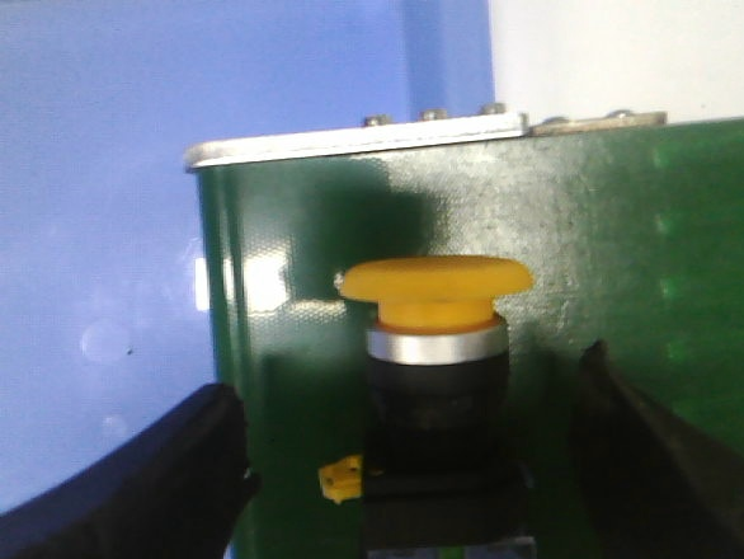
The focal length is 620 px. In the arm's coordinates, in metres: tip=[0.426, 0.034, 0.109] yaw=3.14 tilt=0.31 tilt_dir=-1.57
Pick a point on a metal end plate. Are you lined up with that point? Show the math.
Metal end plate: at (357, 139)
Spot straight below the gripper: (404, 457)
Error right in the picture ≈ -0.012 m
Error up in the picture ≈ 0.061 m
Picture right, in the arm's axes = (cos(yaw), sin(yaw)) = (cos(3.14), sin(3.14)) = (-1.000, 0.002)
Picture up, in the arm's axes = (-sin(yaw), cos(yaw)) = (-0.002, -1.000)
Move = error right * picture right + error up * picture up = -0.012 * (-1.000, 0.002) + 0.061 * (-0.002, -1.000) = (0.012, -0.061) m
Target = tip + move = (0.426, 0.034) + (0.012, -0.061) = (0.438, -0.027) m
Length of the move = sqrt(0.012^2 + (-0.061)^2) = 0.062 m
Lined up (within 0.02 m)? 0.062 >= 0.02, so no
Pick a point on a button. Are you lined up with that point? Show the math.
Button: at (438, 383)
Spot straight below the gripper: (404, 457)
Error right in the picture ≈ 0.005 m
Error up in the picture ≈ 0.016 m
Picture right, in the arm's axes = (cos(yaw), sin(yaw)) = (cos(3.14), sin(3.14)) = (-1.000, 0.002)
Picture up, in the arm's axes = (-sin(yaw), cos(yaw)) = (-0.002, -1.000)
Move = error right * picture right + error up * picture up = 0.005 * (-1.000, 0.002) + 0.016 * (-0.002, -1.000) = (-0.005, -0.016) m
Target = tip + move = (0.426, 0.034) + (-0.005, -0.016) = (0.421, 0.018) m
Length of the move = sqrt((-0.005)^2 + (-0.016)^2) = 0.017 m
Lined up (within 0.02 m)? 0.017 < 0.02, so yes
